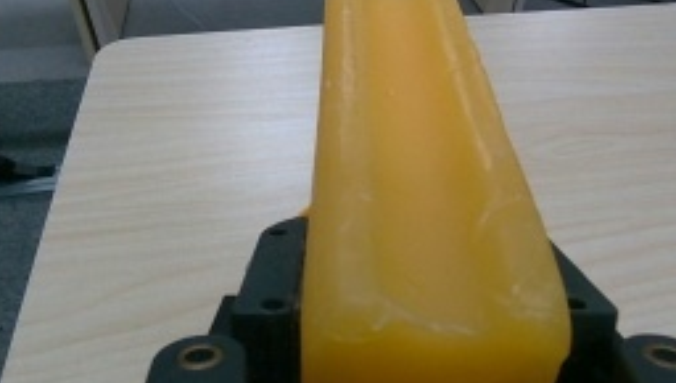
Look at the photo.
<question>When you look at this picture and think about how far things are from the camera, which would you say is nearer, the point at (476, 186) or the point at (257, 72)?
A: the point at (257, 72) B: the point at (476, 186)</question>
<answer>B</answer>
<question>Camera distance of the yellow foam block near (413, 233)?
A: 3.0 in B: 4.3 in C: 2.0 in</question>
<answer>A</answer>
<question>farther from camera: the point at (33, 368) than the point at (336, 249)?
A: No B: Yes</question>
<answer>B</answer>
<question>Can you tell how far the point at (569, 130) is from the camera?
A: 42.7 in B: 23.5 in C: 77.4 in D: 13.0 in</question>
<answer>D</answer>
<question>which one is more distant the point at (524, 88) or the point at (6, 99)
A: the point at (524, 88) B: the point at (6, 99)</question>
<answer>B</answer>
<question>Give me the direct distance from the yellow foam block near (413, 233) to the point at (569, 130).
A: 5.6 in B: 11.2 in C: 22.3 in</question>
<answer>B</answer>
